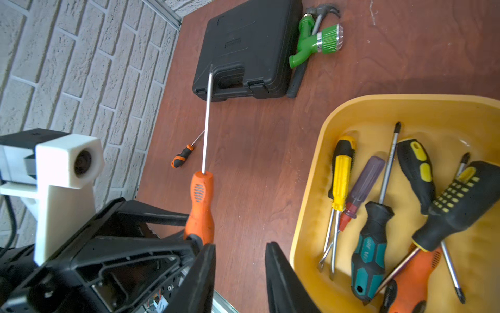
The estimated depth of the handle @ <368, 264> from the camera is 204 mm.
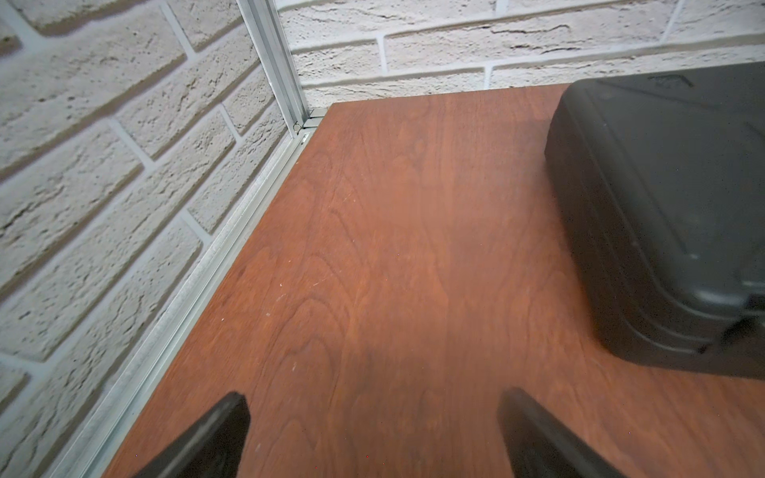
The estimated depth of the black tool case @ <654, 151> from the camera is 142 mm.
